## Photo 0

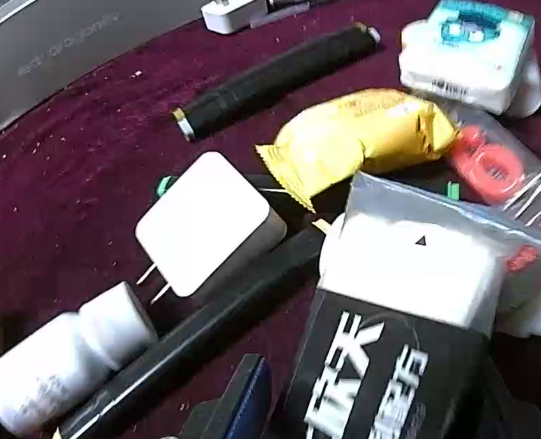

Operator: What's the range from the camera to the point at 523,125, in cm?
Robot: 19.8 cm
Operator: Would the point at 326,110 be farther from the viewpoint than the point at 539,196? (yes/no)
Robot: Yes
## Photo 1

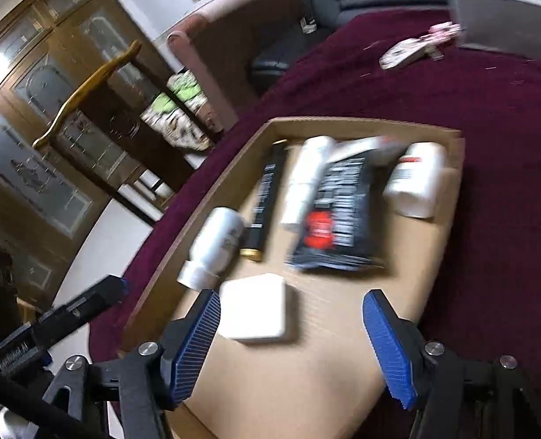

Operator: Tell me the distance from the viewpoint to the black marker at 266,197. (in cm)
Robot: 25.3 cm
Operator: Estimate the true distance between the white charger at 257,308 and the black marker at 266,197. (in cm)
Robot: 10.9 cm
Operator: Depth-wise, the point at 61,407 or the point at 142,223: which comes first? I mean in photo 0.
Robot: The point at 61,407
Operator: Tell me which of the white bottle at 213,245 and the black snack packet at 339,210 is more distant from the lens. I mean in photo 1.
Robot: The white bottle
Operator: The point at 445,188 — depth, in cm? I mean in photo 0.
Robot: 16.7 cm
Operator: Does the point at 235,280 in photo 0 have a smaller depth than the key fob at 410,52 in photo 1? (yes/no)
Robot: Yes
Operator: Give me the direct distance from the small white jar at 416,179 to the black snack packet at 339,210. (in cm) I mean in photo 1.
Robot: 5.9 cm
